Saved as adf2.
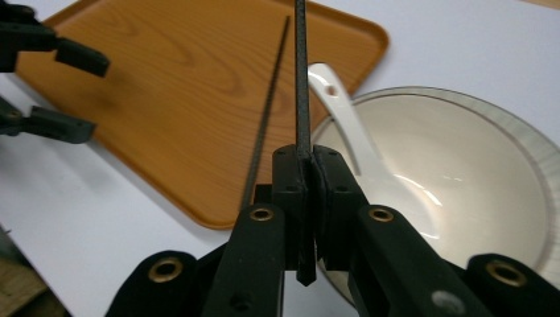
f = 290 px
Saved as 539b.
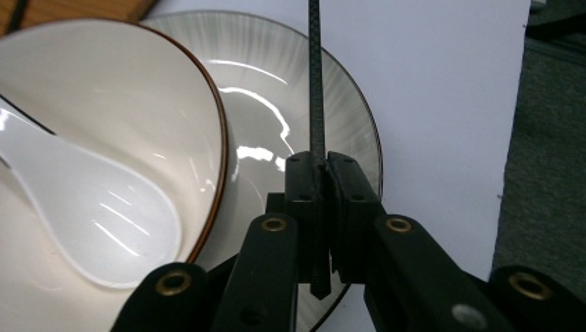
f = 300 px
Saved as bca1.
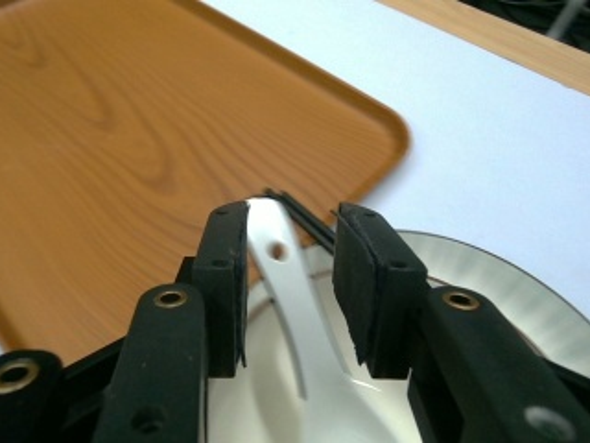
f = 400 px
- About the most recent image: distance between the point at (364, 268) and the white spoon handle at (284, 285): 5.2 cm
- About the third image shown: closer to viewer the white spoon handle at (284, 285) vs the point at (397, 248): the point at (397, 248)
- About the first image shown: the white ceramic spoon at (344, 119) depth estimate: 16.2 cm
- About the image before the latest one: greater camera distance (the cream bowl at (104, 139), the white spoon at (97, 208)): the cream bowl
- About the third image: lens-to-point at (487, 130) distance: 29.7 cm
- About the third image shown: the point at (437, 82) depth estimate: 32.2 cm
